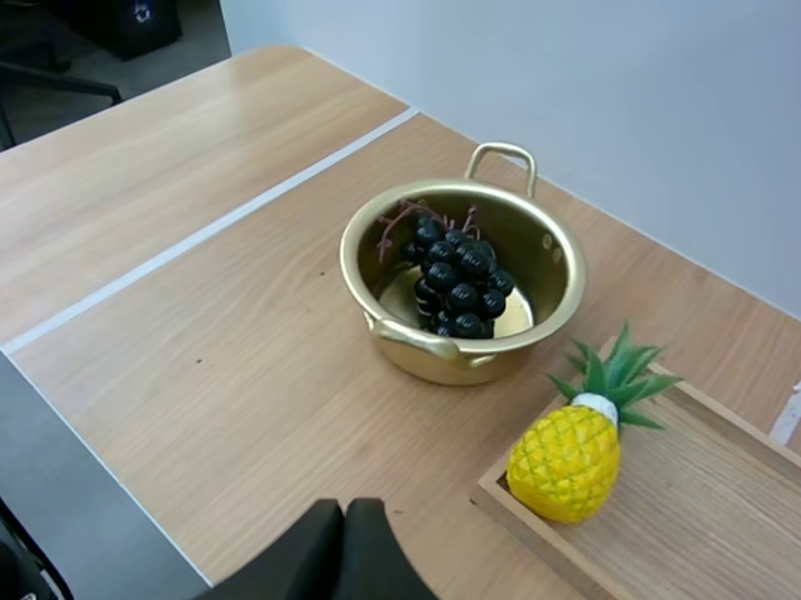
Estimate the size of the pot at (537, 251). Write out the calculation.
Physical size ~ 15.9 cm
Edges: (422, 180), (513, 369)
Size in the image = sqrt((513 - 422)**2 + (369 - 180)**2) = 210 px
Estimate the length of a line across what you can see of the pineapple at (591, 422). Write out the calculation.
Physical size ~ 11.8 cm
Edges: (532, 508), (644, 347)
Size in the image = sqrt((644 - 532)**2 + (508 - 347)**2) = 196 px
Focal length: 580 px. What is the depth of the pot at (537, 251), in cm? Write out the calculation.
Distance = focal length * physical size / size in the image = 580 * 15.9 / 210 = 43.9 cm
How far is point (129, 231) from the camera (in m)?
0.489
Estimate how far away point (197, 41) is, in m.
2.102
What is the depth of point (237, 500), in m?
0.356
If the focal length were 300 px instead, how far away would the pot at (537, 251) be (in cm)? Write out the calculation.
Distance = focal length * physical size / size in the image = 300 * 15.9 / 210 = 22.7 cm
